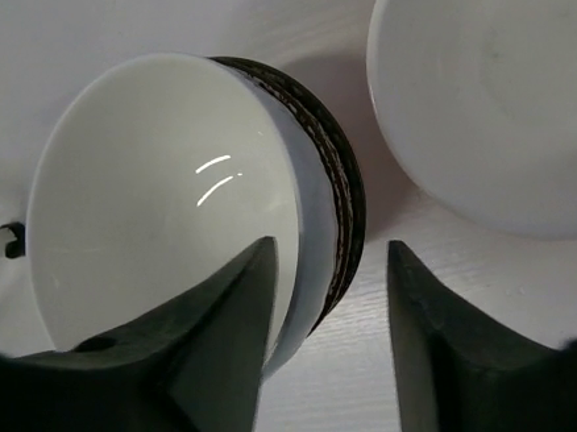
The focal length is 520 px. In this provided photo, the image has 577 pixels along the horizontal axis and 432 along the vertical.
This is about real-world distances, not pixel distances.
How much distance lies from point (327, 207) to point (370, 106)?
0.092 meters

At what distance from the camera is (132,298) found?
20.8 cm

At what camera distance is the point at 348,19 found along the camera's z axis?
22.5 centimetres

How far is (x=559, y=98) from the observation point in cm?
19.0

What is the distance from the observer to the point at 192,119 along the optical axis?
185 millimetres

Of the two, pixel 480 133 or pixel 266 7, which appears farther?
pixel 266 7

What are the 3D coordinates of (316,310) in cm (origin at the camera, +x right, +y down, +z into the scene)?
(0.9, 3.0, 16.9)

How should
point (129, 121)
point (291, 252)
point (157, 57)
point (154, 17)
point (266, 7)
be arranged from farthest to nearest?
point (154, 17) > point (266, 7) > point (129, 121) > point (157, 57) > point (291, 252)

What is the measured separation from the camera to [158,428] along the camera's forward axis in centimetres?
6.5

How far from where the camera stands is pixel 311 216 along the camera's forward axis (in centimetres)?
14.5

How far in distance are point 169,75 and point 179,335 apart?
0.110 metres

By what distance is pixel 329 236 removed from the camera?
0.158 meters

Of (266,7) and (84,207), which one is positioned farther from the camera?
(266,7)

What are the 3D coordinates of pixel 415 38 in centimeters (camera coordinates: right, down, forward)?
(4.5, -6.3, 17.7)

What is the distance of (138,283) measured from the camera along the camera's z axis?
0.211 metres

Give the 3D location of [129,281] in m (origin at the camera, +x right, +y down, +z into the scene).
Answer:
(-0.061, 0.025, 0.210)

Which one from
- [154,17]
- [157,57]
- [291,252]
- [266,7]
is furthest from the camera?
[154,17]

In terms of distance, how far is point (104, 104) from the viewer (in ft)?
0.605

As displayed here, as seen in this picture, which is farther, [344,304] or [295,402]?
[295,402]

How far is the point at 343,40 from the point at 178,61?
0.307 ft

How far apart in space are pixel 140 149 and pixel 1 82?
18.5 cm

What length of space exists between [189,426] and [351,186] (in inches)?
4.42

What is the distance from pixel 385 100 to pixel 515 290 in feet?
0.360
